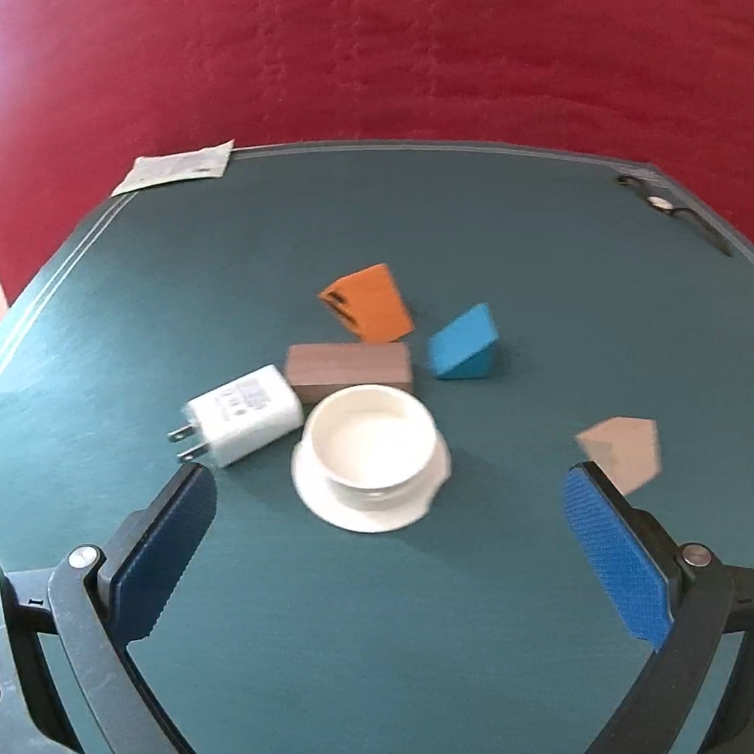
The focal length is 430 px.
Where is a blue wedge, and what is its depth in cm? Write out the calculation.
Pixel: (463, 346)
Edges: (463, 313), (463, 380)
Apparent size = 380 - 313 = 67 px
Physical size ≈ 3.6 cm
Distance from the camera = focal length * physical size / apparent size = 430 * 3.6 / 67 = 23.1 cm
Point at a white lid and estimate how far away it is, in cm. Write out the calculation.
Pixel: (371, 458)
Edges: (331, 525), (410, 394)
Apparent size = sqrt((410 - 331)^2 + (525 - 394)^2) = 153 px
Physical size ≈ 6.2 cm
Distance from the camera = focal length * physical size / apparent size = 430 * 6.2 / 153 = 17.4 cm
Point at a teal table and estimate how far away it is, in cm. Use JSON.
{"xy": [460, 616], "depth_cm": 12.9}
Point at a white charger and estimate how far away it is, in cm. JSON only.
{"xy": [242, 424], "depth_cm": 16.5}
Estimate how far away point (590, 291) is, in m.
0.278
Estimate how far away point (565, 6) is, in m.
0.409
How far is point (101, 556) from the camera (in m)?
0.061
